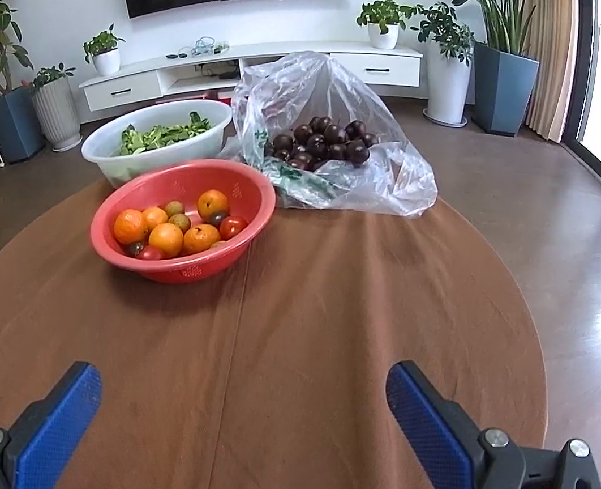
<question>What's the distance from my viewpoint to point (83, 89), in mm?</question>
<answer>1700 millimetres</answer>
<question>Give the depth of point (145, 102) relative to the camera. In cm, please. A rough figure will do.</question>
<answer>200 centimetres</answer>
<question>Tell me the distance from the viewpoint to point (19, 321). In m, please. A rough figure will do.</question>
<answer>0.28 metres</answer>
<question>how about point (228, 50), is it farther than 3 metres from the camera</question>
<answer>no</answer>
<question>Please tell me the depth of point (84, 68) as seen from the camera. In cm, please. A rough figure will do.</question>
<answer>179 centimetres</answer>
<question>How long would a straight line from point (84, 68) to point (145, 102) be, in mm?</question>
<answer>532 millimetres</answer>
